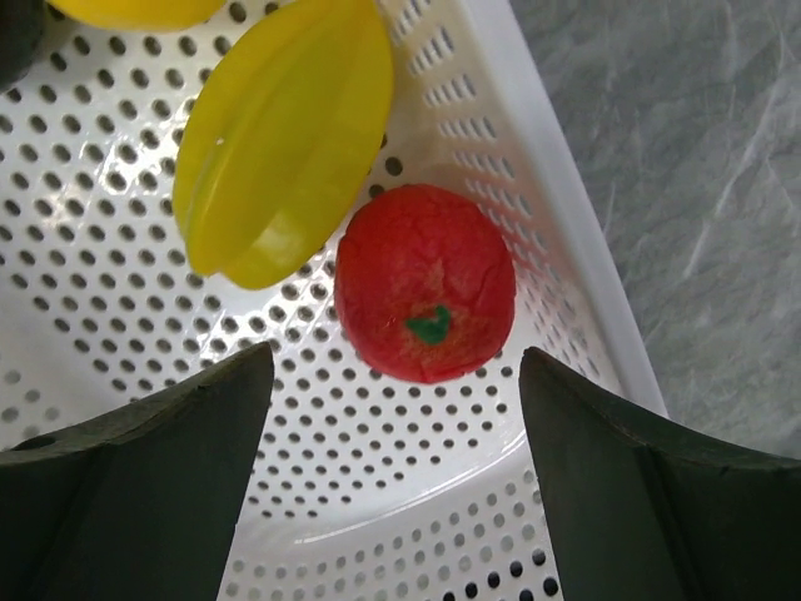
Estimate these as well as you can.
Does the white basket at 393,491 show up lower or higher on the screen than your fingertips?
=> Lower.
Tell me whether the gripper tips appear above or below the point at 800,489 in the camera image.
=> Above.
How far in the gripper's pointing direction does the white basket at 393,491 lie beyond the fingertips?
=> 0.6 centimeters forward.
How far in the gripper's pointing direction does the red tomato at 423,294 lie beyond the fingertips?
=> 1.1 centimeters forward.
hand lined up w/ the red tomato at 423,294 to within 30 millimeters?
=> Yes.
